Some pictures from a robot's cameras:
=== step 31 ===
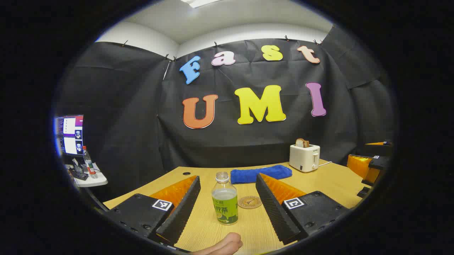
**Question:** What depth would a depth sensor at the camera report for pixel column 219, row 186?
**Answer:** 194 millimetres

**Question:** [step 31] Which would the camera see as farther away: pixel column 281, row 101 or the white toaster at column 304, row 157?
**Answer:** pixel column 281, row 101

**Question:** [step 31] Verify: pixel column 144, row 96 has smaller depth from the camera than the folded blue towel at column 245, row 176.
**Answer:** no

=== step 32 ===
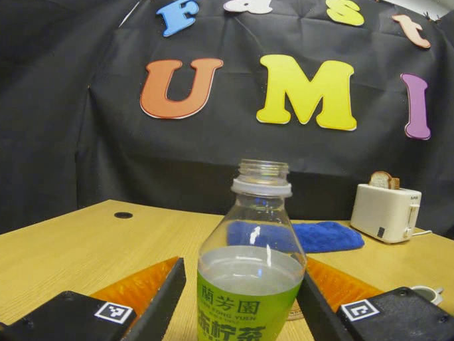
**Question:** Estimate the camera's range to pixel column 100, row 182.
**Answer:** 647 millimetres

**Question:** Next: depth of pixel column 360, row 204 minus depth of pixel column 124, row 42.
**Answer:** -136 millimetres

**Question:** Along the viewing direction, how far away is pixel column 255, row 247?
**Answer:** 98 millimetres

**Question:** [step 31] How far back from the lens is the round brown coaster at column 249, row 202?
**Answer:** 300 millimetres

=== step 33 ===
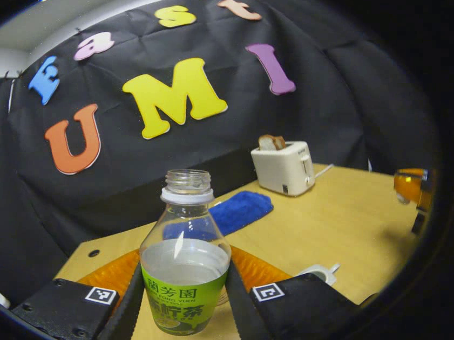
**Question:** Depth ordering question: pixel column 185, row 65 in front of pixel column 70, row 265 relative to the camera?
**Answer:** no

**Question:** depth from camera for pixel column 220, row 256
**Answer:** 94 millimetres

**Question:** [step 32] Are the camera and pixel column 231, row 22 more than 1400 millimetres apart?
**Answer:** no

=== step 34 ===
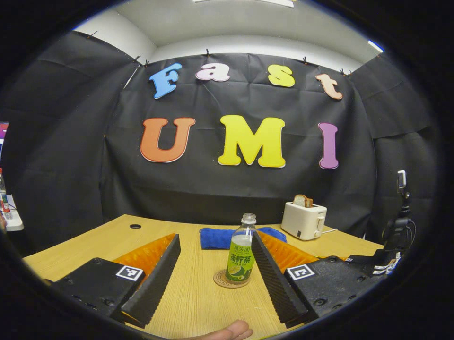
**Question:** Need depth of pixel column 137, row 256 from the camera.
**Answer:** 81 millimetres

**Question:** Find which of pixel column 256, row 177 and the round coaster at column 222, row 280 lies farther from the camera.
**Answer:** pixel column 256, row 177

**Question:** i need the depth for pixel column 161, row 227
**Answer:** 531 millimetres

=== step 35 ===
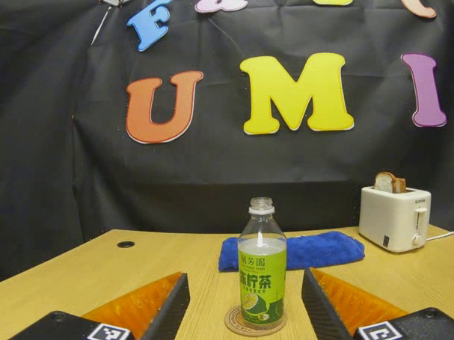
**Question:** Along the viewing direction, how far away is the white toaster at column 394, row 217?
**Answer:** 414 millimetres

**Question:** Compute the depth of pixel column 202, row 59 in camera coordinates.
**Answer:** 708 millimetres

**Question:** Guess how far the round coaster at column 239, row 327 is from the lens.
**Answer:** 244 millimetres

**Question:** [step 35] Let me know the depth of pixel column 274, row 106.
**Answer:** 641 millimetres

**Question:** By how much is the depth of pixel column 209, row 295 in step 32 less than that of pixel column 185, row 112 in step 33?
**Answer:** 443 millimetres

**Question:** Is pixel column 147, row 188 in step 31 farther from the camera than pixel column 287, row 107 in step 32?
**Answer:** no

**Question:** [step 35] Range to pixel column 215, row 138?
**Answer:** 670 millimetres

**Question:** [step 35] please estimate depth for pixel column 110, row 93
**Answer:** 758 millimetres

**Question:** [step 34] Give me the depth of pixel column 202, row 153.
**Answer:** 664 millimetres

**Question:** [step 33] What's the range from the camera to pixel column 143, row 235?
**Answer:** 469 millimetres

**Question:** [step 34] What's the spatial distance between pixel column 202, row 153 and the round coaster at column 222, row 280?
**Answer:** 560 millimetres

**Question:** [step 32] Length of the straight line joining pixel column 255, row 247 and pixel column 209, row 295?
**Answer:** 41 millimetres

